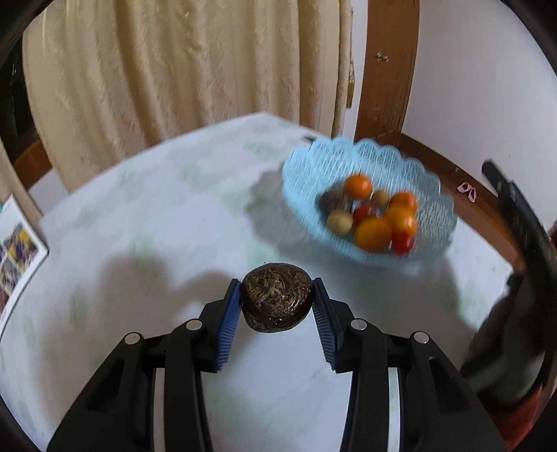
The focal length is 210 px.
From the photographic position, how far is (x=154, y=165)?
0.360 metres

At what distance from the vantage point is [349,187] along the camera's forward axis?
0.261 metres

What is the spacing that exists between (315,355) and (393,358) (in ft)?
0.368

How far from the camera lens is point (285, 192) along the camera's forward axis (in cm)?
20.4

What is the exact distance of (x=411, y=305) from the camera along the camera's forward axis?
0.177m

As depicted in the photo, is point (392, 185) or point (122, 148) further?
point (122, 148)

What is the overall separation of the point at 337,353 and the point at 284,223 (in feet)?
0.645

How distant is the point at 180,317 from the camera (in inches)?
7.02

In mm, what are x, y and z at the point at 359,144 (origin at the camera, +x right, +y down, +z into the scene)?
(125, -127, 287)

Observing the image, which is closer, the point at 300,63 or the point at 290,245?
the point at 290,245

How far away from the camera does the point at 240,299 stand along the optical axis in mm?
111

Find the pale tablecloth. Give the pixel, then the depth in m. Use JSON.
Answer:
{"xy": [157, 216], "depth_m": 0.269}

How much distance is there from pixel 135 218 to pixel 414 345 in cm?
34.0

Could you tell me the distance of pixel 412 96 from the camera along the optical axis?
63.15 inches

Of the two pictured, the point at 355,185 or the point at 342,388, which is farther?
the point at 355,185

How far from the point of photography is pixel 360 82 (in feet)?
3.534

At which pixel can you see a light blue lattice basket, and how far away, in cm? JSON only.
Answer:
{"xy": [428, 188], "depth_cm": 23.6}

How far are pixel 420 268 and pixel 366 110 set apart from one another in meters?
1.550

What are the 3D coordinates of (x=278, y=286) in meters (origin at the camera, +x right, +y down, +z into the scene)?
(0.001, 0.030, 0.108)

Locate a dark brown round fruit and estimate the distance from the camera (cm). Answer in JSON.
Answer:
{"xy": [275, 303], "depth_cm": 10.3}
